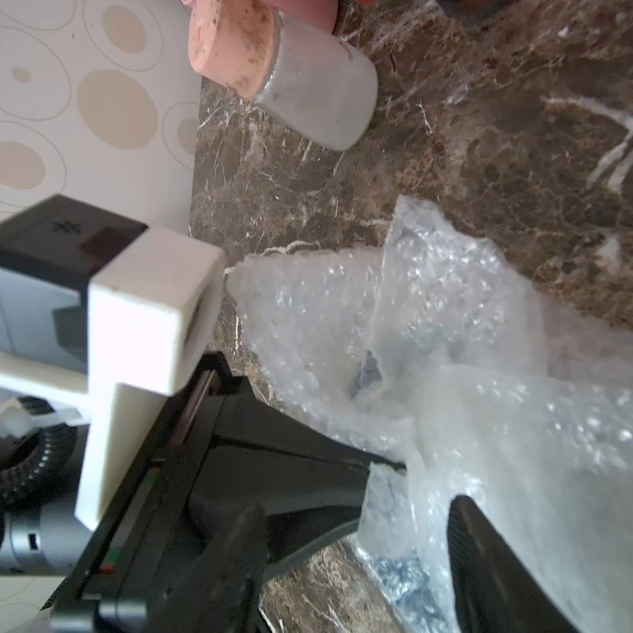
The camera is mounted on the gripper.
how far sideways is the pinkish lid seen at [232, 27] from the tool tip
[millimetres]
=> 68 millimetres left.
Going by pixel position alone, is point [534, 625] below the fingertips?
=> Yes.
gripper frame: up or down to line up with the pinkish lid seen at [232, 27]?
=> In gripper coordinates, pointing straight at the pinkish lid seen at [232, 27] requires the gripper to move up.
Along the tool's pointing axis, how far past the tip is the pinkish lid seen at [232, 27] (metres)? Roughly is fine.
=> The pinkish lid seen at [232, 27] is 0.17 metres ahead.
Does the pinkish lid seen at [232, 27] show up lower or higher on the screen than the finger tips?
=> The pinkish lid seen at [232, 27] is higher in the photo.
